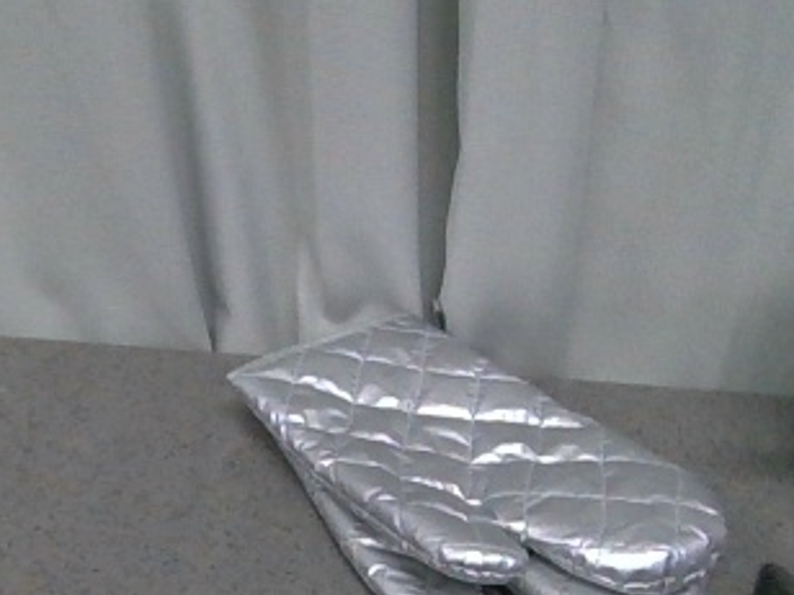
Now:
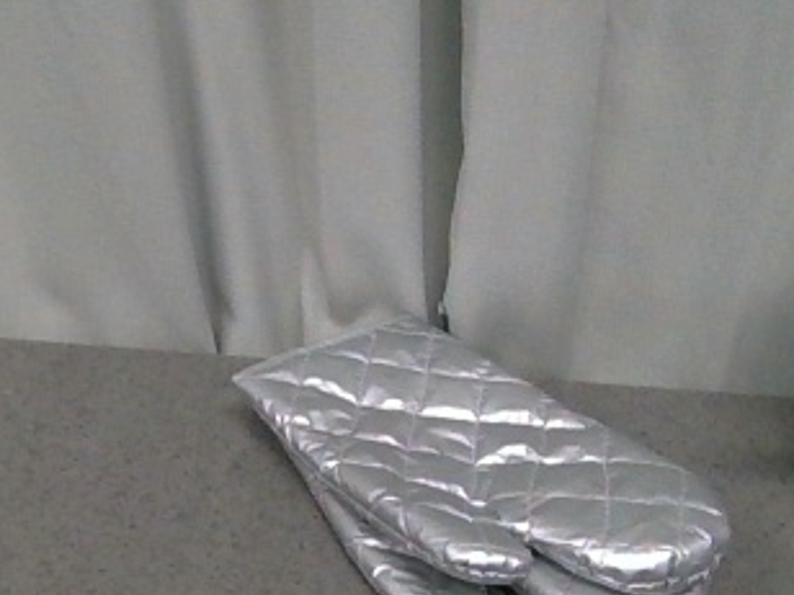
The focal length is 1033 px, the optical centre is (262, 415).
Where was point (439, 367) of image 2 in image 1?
[435, 365]
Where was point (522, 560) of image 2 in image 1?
[517, 559]
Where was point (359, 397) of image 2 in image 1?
[355, 396]
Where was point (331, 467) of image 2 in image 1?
[326, 466]
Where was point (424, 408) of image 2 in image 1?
[419, 406]
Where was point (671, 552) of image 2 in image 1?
[667, 552]
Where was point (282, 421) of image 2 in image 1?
[277, 419]
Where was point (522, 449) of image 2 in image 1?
[518, 448]
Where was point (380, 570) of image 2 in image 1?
[375, 569]
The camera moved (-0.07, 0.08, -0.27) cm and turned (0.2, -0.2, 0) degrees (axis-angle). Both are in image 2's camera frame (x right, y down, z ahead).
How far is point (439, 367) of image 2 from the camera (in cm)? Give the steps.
Match in image 1: (435, 365)
Lens distortion: small
With the camera's turn undone = (435, 365) rotated by (-0.2, 0.2, 0) degrees = (439, 369)
Parallax in y = 369 − 367 = 2 px, too small to triangulate
Depth ≈ 63.0 cm
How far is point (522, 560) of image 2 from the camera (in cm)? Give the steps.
Match in image 1: (517, 559)
Lens distortion: small
With the camera's turn undone = (517, 559) rotated by (-0.2, 0.2, 0) degrees = (521, 563)
Parallax in y = 563 − 560 = 3 px, too small to triangulate
Depth ≈ 47.2 cm
